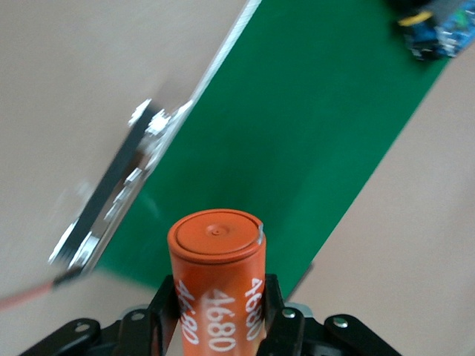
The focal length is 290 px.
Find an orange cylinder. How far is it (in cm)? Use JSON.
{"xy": [217, 246], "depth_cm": 12.5}
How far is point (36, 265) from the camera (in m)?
0.25
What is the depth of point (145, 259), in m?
0.20
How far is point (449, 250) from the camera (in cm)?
38.5
